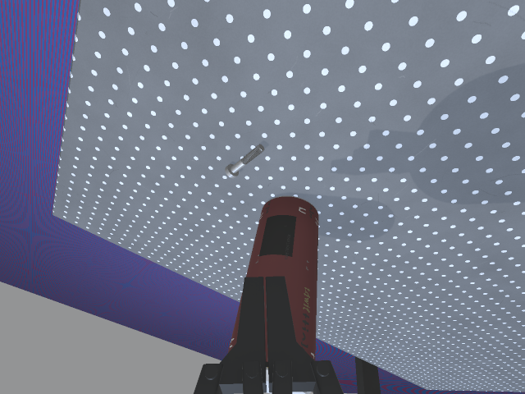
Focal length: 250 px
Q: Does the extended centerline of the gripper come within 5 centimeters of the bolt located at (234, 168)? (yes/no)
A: yes
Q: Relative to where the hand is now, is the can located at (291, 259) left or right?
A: right
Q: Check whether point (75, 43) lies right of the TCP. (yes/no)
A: no
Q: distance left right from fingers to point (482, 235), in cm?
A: right: 18.9 centimeters
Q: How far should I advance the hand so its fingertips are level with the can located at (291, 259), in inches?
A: about 1.3 inches
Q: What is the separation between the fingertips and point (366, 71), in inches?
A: about 5.1 inches
